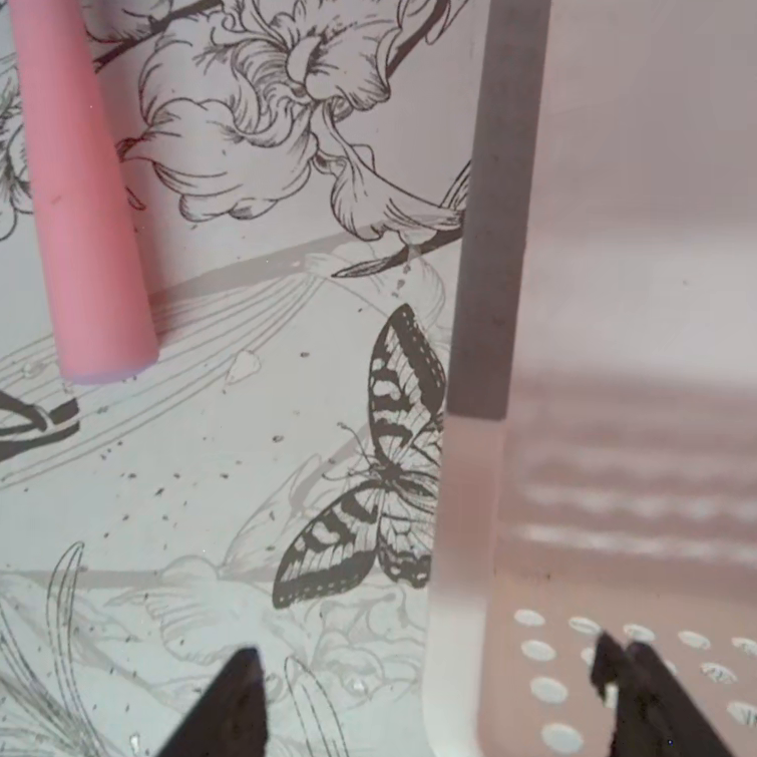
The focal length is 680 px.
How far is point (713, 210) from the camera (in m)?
0.202
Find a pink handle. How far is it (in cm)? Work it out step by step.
Location: (87, 242)
Opposite edges: (31, 183), (118, 168)
Size in pixels = √((118 − 31)² + (183 − 168)²) = 88 px
Physical size ≈ 2.2 cm
Depth = focal length × physical size ÷ size in pixels = 680 × 2.2 ÷ 88 = 17.0 cm
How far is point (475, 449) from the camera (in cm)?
12.3
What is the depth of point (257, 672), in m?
0.091
